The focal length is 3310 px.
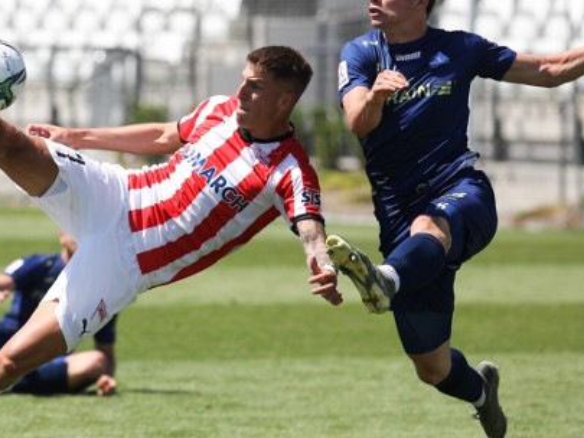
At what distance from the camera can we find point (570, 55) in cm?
1571

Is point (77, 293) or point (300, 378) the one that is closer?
point (77, 293)

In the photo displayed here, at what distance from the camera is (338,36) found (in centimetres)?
4334

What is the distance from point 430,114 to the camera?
1533cm

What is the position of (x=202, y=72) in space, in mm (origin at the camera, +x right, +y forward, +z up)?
(-1214, 44940, 1989)

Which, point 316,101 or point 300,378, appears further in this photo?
point 316,101

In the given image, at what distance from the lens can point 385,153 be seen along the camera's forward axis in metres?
15.4

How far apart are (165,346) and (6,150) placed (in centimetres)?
1004

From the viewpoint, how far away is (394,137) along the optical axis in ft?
50.2

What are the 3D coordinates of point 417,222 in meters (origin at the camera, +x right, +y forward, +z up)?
(0.57, 14.95, -0.02)

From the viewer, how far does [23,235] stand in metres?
37.3

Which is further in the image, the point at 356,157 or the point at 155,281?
the point at 356,157

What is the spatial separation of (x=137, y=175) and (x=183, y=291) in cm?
1503

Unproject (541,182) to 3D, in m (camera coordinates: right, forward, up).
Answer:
(3.28, 43.56, 0.48)

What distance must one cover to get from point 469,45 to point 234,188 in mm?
1724

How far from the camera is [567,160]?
43597mm

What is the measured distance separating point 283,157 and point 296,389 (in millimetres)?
6160

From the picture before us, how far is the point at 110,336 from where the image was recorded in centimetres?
2001

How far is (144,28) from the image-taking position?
46108mm

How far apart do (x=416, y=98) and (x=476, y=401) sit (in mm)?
1830

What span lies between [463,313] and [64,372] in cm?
826

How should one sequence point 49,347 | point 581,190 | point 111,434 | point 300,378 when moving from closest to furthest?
1. point 49,347
2. point 111,434
3. point 300,378
4. point 581,190

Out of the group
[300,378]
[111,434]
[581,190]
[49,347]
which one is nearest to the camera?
[49,347]
